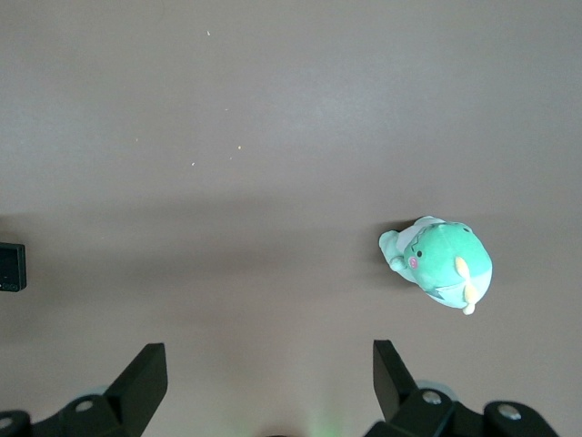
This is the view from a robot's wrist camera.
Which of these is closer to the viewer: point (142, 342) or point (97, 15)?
point (97, 15)
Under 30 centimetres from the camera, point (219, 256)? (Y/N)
N
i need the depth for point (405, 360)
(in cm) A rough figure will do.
65 centimetres
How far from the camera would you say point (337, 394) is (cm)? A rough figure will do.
67 centimetres
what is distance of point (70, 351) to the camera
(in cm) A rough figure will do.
65 centimetres
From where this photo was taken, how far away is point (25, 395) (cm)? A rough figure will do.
66 centimetres
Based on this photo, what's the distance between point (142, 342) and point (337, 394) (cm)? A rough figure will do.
38 centimetres
